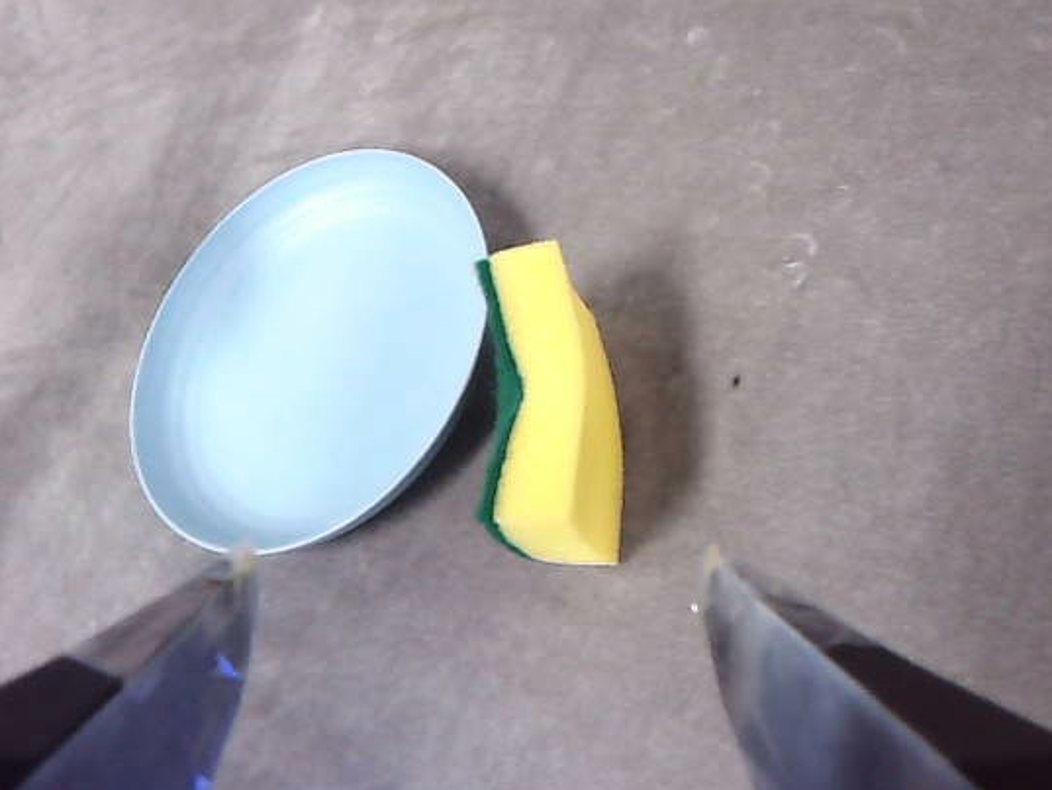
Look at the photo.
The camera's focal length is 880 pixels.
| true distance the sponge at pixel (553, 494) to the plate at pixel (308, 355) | 19.7 cm. |
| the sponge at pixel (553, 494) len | 11.0 cm. |
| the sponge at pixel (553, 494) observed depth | 27.0 cm. |
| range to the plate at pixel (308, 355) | 42.8 cm. |
